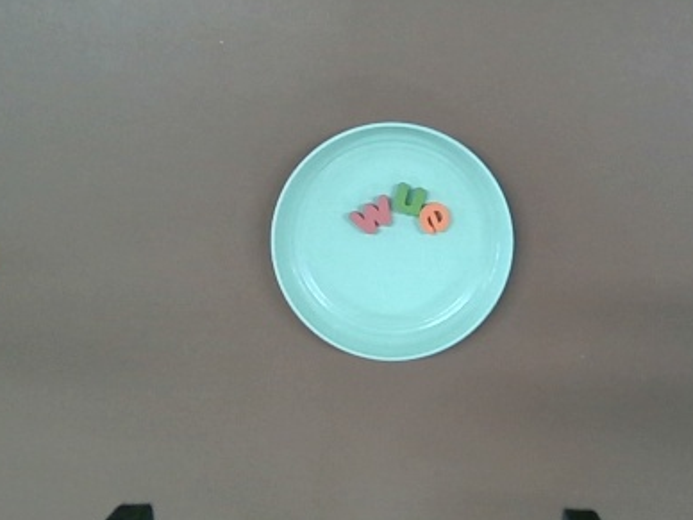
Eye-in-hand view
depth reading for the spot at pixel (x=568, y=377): 60.0 cm
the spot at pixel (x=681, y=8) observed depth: 52.4 cm
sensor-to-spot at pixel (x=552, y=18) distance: 53.7 cm
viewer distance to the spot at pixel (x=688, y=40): 52.8 cm
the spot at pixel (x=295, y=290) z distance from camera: 59.3 cm
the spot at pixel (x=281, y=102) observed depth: 57.6 cm
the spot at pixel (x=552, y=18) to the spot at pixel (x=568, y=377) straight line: 30.5 cm
